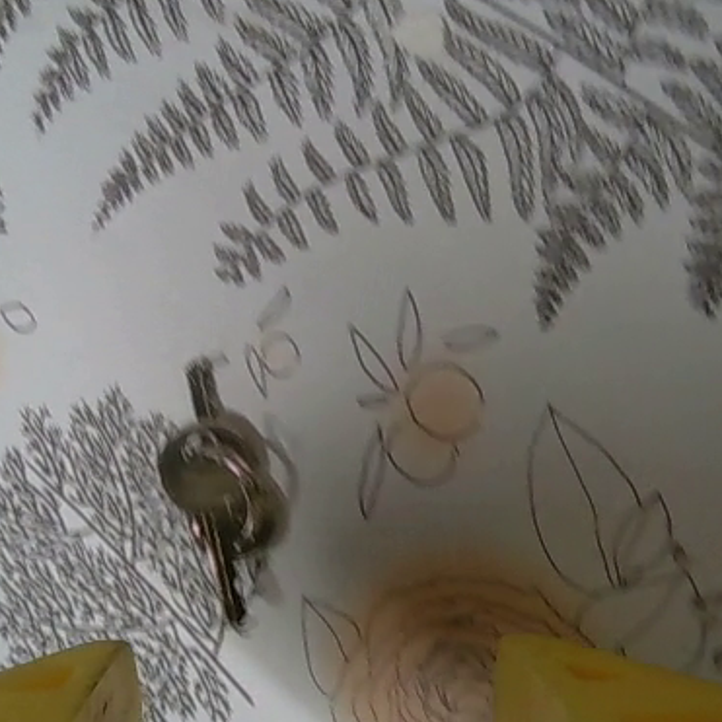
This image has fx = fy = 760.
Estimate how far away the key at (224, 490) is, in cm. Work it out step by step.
Physical span ≈ 1.4 cm
Opposite edges: (182, 510), (269, 470)
Span in pixels = √((269 − 182)² + (510 − 470)²) = 96 px
Depth = focal length × physical span ÷ span in pixels = 760 × 1.4 ÷ 96 = 11.1 cm
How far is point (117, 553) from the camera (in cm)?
12.4
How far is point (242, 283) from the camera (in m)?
0.111
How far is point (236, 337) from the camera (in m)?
0.112
